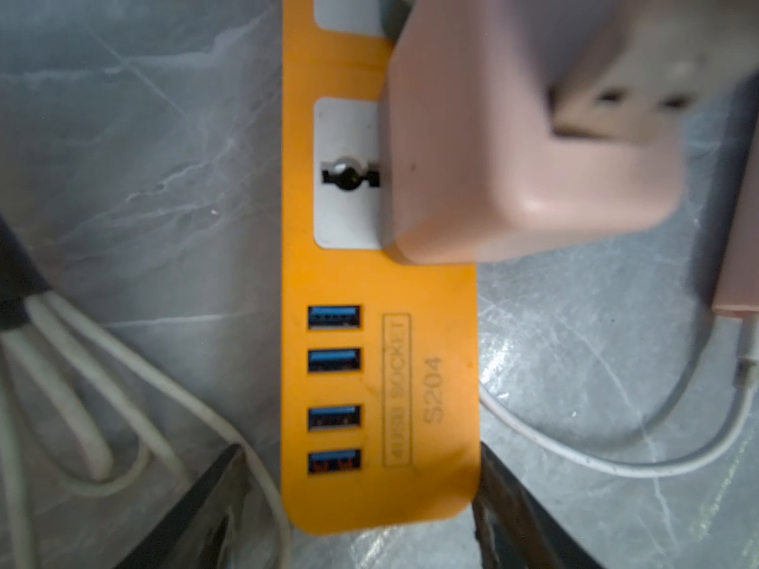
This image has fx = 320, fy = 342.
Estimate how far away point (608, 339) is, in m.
0.121
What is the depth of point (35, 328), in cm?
9.3
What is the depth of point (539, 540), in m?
0.061
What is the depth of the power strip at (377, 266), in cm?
8.2
